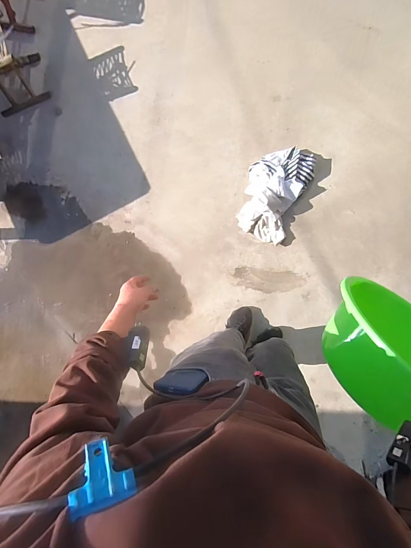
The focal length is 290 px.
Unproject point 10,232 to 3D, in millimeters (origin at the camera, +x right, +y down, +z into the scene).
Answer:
(-951, -203, 1392)

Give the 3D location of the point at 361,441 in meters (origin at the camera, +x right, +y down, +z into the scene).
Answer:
(0.632, 0.676, 1.153)

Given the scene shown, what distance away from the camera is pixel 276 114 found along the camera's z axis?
4.099 ft

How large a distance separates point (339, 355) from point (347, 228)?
74.7 cm

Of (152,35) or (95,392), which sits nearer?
(95,392)

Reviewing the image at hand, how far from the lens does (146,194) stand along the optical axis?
4.356 ft

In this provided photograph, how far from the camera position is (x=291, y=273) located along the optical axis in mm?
1272

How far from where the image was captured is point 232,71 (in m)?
1.299

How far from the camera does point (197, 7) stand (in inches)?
52.30

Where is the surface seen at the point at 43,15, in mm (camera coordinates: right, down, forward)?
(-779, -1245, 1372)

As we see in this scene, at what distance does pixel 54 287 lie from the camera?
4.477 feet

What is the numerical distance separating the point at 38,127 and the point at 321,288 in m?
1.528

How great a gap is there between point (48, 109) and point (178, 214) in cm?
82.1

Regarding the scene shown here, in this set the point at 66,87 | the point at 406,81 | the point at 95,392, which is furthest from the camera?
the point at 66,87

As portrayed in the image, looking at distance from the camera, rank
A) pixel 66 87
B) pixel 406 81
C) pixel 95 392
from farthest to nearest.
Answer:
1. pixel 66 87
2. pixel 406 81
3. pixel 95 392

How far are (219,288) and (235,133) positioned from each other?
709mm

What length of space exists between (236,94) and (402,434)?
137.2 centimetres

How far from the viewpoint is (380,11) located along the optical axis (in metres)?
1.276

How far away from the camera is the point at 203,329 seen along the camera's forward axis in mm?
1294

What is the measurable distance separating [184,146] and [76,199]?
1.874 ft

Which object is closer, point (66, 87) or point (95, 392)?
point (95, 392)

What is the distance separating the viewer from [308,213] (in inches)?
49.85

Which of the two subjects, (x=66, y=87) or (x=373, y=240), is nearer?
(x=373, y=240)
